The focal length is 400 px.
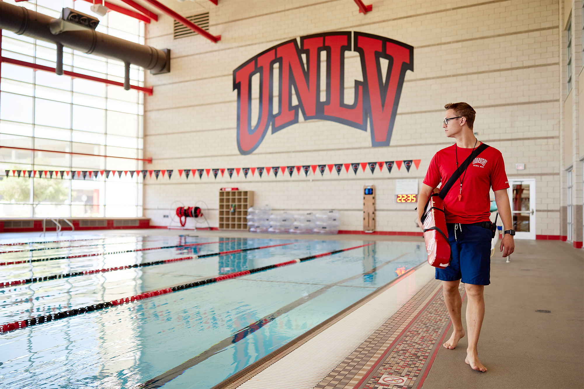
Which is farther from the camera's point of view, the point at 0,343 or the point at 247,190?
the point at 247,190

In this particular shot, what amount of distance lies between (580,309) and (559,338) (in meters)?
1.11

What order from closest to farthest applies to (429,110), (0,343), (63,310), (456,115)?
(456,115), (0,343), (63,310), (429,110)

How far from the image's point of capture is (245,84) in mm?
17219

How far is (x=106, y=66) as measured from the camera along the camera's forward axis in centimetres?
1889

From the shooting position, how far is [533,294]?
14.3 feet

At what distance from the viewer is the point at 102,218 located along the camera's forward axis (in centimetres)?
1827

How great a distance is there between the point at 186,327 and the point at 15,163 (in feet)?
54.7

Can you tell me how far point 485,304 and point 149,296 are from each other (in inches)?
139

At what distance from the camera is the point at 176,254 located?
855 centimetres

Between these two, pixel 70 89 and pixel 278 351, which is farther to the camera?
pixel 70 89

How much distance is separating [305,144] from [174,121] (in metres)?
6.96

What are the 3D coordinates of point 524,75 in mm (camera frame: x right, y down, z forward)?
(7414, -3793, 12859)

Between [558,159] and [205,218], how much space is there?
13.7m

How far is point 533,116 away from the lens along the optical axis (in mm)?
12742

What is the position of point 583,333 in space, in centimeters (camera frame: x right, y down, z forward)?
(213, 101, 294)

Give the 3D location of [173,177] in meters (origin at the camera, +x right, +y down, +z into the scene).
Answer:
(-5.63, -0.80, 19.11)

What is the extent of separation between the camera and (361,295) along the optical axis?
4.50m

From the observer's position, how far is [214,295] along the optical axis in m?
4.55

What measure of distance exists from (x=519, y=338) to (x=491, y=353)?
448mm

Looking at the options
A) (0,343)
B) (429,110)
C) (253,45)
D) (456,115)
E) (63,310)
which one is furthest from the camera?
(253,45)

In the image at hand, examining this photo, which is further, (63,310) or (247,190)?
(247,190)

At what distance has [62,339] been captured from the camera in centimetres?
297
